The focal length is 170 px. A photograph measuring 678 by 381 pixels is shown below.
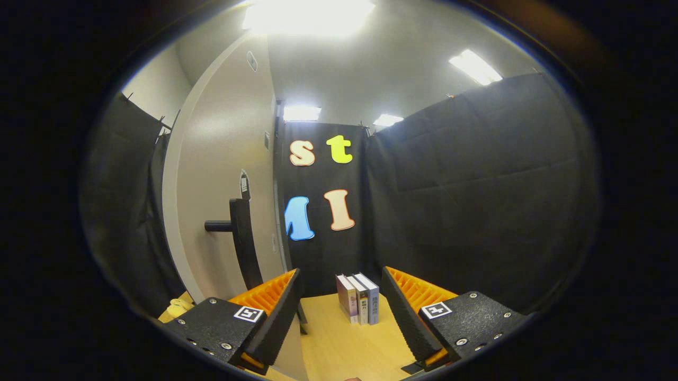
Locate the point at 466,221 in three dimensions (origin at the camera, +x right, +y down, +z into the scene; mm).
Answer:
(578, 129, 655)

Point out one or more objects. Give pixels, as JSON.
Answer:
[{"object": "tall beige cabinet door", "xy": [222, 174]}, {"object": "black vertical handle", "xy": [241, 233]}, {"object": "wooden tabletop", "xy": [339, 344]}]

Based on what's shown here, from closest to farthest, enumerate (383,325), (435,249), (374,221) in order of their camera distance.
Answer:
(383,325) → (435,249) → (374,221)

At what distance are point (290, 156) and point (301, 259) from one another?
0.823m

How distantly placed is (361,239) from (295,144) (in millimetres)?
932

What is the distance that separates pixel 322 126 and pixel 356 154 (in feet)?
1.267

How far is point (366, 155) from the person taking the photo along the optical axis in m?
1.332

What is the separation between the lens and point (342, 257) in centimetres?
112.5

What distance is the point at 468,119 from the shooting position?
0.602 metres

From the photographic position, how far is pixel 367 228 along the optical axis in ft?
3.957

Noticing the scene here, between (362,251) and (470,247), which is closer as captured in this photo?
(470,247)

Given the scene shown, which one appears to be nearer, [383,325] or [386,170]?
[383,325]

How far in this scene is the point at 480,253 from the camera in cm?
56.7

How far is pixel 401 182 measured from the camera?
3.449 feet

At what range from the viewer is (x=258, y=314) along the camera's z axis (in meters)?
0.063

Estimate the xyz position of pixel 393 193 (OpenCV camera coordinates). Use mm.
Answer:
(329, -31, 1108)

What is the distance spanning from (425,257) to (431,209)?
0.316 m

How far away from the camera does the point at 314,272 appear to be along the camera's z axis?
1.052 metres
